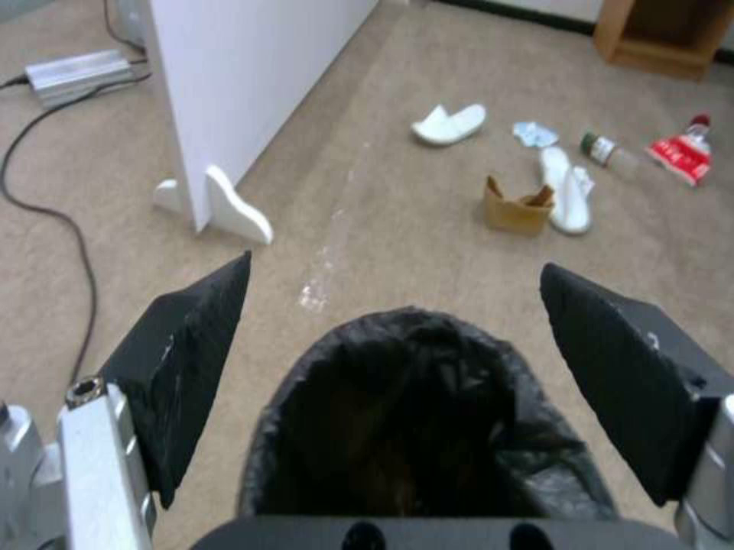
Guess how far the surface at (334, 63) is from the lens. 53.6 inches
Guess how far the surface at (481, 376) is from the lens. 12.5 inches
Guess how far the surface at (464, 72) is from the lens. 55.5 inches
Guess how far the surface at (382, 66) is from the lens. 54.4 inches
